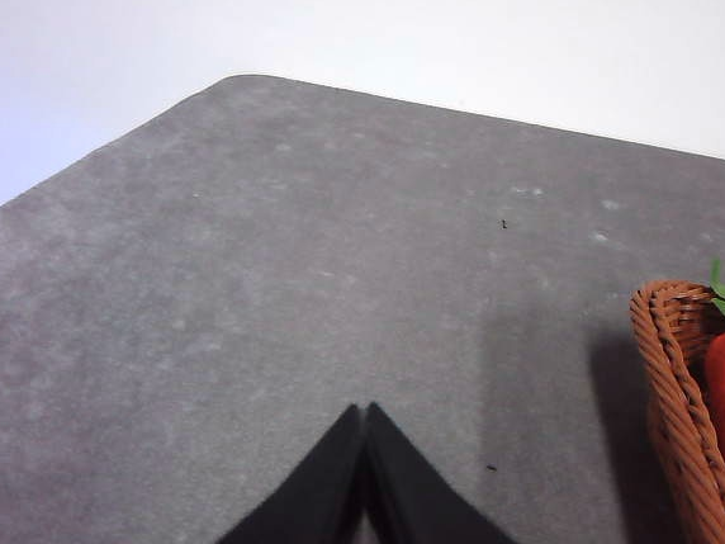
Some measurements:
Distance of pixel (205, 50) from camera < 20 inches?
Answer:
No.
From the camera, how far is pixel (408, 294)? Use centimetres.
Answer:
37.8
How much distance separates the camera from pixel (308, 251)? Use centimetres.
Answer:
40.8
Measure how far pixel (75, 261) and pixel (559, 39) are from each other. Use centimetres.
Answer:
56.7
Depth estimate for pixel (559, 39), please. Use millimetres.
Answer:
664
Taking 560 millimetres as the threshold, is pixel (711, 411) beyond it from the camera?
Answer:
No.
